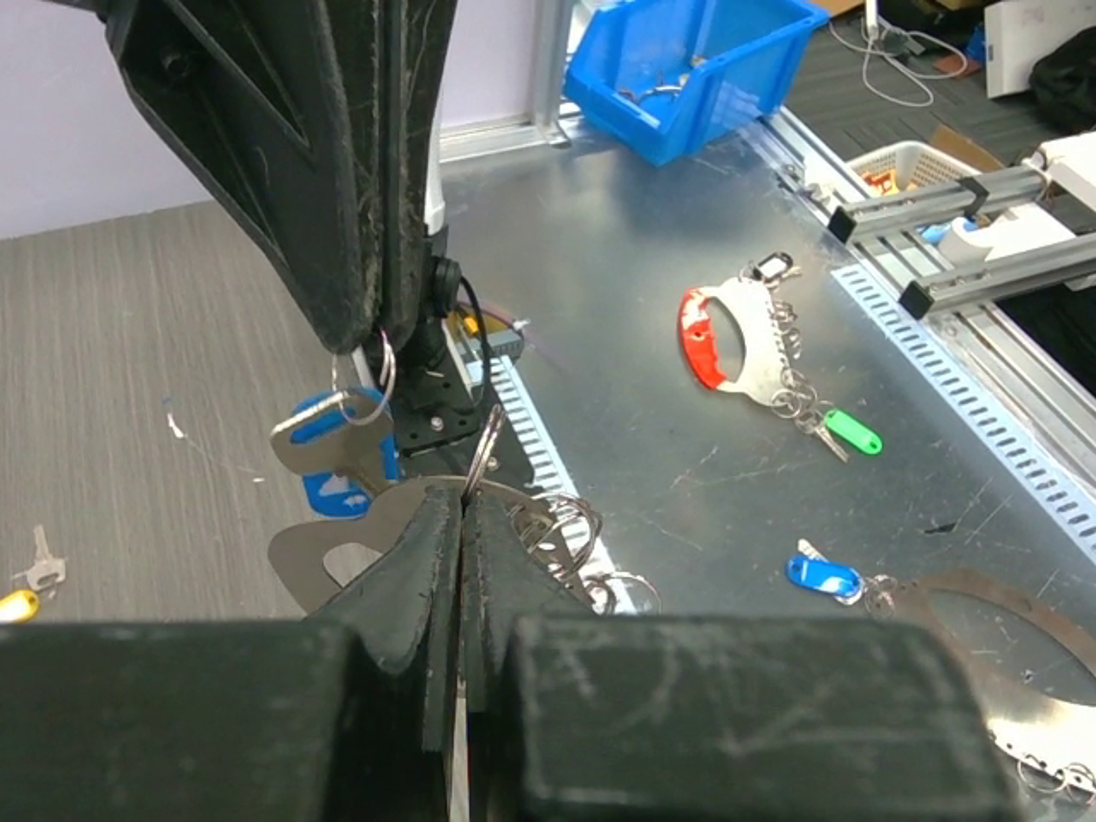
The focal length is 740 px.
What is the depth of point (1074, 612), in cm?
51.1
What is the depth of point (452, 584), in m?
0.098
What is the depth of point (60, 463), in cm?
56.8
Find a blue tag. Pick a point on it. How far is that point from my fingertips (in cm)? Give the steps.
Where the fingertips would meet: pixel (458, 504), depth ≈ 14.9 cm
Blue tag: pixel (816, 574), depth ≈ 51.8 cm
Ahead = object depth - fingertip depth = 51.8 - 14.9 = 36.9 cm
Right of the fingertips ≈ 24.5 cm
Down from the fingertips ≈ 9.4 cm
Total distance = sqrt(ahead^2 + right^2 + down^2) = sqrt(36.9^2 + 24.5^2 + 9.4^2) = 45.3 cm
